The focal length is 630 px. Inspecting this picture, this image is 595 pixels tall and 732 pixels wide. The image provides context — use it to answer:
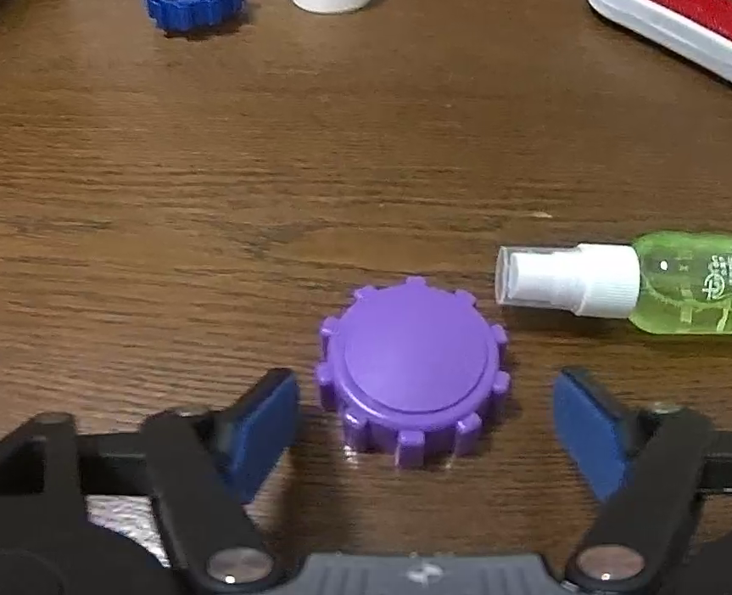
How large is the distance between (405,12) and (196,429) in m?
0.27

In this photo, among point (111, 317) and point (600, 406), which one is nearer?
point (600, 406)

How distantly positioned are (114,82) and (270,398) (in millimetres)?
215

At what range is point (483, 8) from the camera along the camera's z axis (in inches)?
12.49

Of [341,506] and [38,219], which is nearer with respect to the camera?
[341,506]

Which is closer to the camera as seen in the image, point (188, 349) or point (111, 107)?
point (188, 349)

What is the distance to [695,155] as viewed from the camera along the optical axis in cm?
24.5

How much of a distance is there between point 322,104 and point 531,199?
0.325ft

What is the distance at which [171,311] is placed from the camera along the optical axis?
199 millimetres

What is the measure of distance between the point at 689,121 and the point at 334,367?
0.21 metres

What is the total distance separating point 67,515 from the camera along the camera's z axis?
0.07m

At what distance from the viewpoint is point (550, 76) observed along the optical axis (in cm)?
27.8

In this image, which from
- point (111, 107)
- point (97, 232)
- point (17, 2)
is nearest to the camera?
point (97, 232)

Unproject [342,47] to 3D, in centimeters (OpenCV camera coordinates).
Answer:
(-1.3, -12.0, 29.0)

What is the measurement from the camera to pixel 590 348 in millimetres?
189

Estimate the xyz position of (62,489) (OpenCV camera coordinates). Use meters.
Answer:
(-0.042, 0.027, 0.078)

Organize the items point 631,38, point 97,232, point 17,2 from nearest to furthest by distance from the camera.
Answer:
point 97,232
point 631,38
point 17,2

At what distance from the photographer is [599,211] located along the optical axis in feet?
0.74

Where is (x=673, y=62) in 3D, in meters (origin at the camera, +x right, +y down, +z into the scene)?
(0.162, -0.122, 0.290)

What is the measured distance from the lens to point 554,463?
0.17 metres

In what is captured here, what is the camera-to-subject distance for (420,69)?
279 millimetres

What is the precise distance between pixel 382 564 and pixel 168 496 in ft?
0.10

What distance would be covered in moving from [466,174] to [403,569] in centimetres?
19.2
